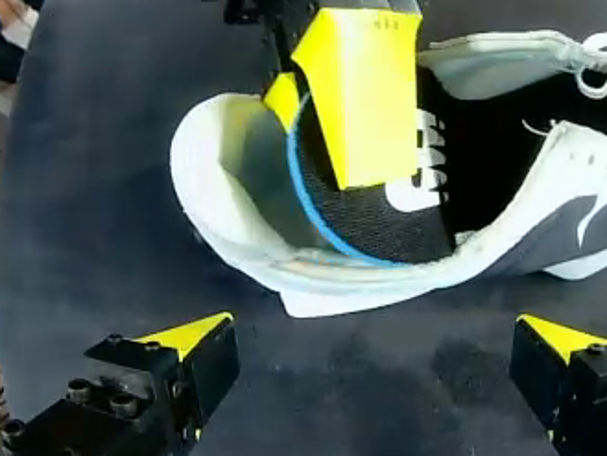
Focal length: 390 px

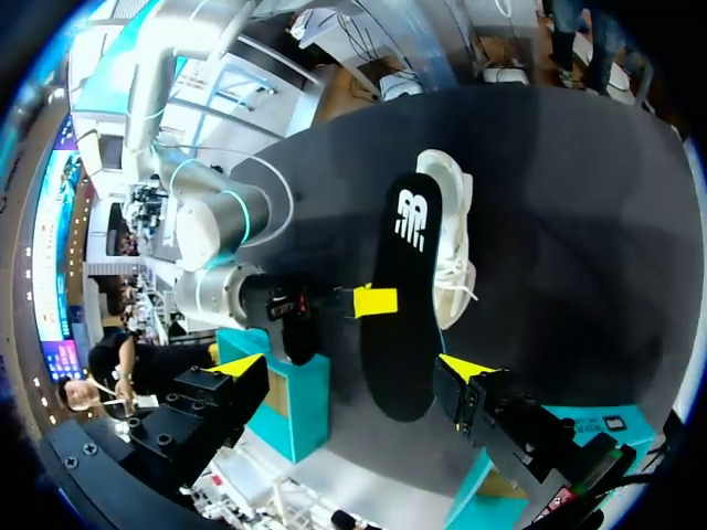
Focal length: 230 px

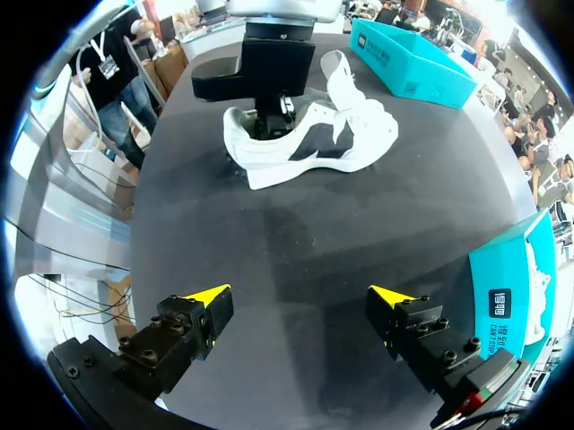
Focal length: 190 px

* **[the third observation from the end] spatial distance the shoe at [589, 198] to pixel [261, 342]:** 175 mm.
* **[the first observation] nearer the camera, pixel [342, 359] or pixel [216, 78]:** Pixel [342, 359].
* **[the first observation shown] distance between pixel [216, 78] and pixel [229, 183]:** 169 mm.
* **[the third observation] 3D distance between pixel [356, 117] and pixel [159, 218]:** 372 mm.
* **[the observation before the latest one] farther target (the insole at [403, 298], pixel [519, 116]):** Pixel [519, 116].
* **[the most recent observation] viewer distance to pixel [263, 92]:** 149 mm.
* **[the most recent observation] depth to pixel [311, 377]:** 203 mm.
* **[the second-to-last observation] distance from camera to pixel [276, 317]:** 205 mm.
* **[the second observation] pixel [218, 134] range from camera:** 2885 mm.
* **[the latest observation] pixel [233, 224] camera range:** 273 mm.
